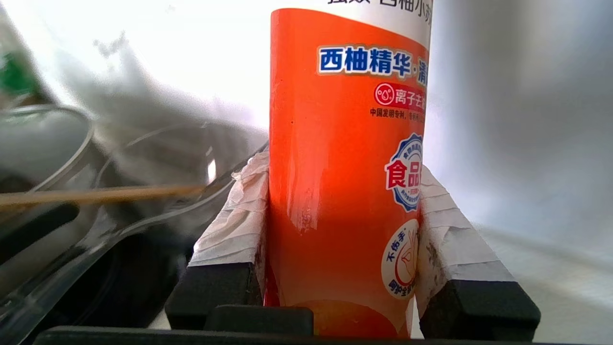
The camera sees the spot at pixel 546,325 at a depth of 27.7 centimetres.
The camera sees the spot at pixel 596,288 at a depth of 29.1 centimetres.
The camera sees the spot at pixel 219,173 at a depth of 40.9 centimetres.
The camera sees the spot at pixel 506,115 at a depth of 25.2 centimetres.
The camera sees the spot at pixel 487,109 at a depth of 25.5 centimetres.
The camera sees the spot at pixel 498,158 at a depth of 27.4 centimetres.
